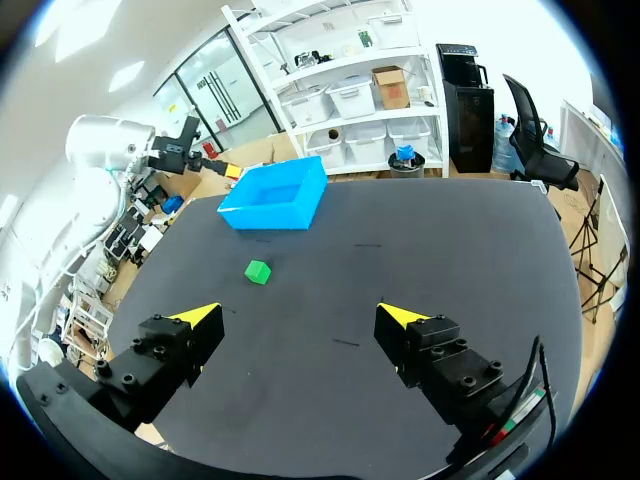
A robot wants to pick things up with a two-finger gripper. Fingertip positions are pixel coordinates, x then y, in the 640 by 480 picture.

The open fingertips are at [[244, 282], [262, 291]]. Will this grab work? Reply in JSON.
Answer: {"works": false, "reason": "slips"}

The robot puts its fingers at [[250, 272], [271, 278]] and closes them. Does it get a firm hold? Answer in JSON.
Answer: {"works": true}

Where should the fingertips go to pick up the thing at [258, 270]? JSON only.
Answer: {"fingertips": [[257, 290], [270, 261]]}

